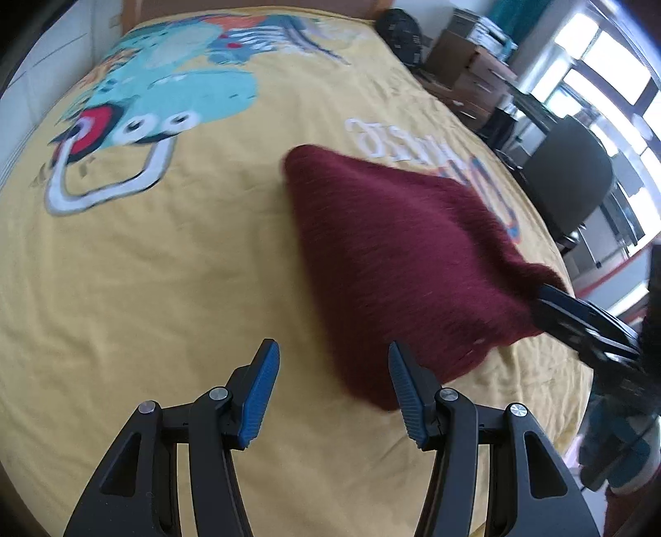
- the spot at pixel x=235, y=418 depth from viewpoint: 0.067 metres
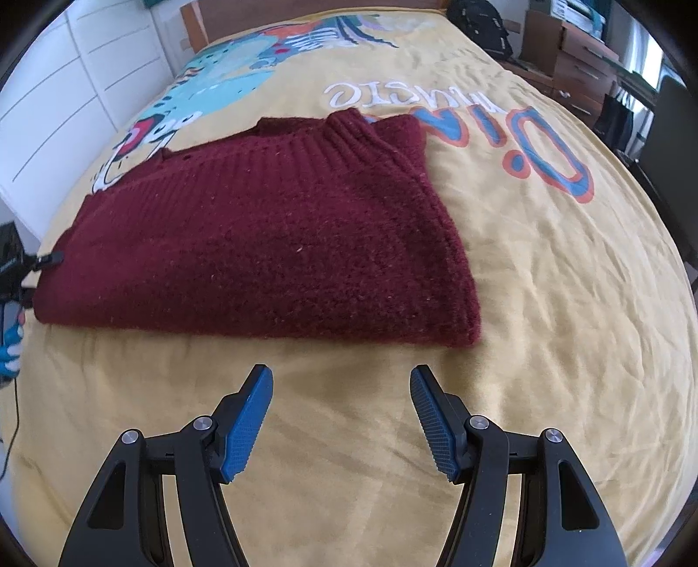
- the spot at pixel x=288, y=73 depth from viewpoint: 0.413 metres
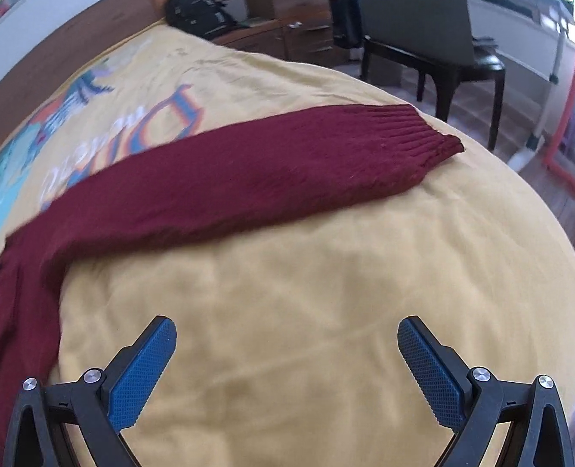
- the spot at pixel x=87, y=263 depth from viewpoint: 0.206 metres
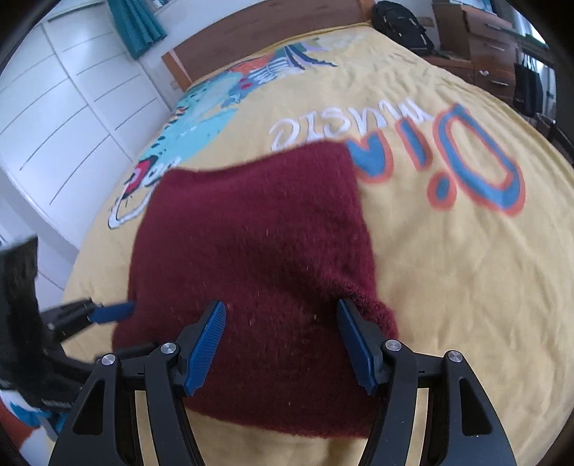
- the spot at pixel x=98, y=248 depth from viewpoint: 0.413 metres
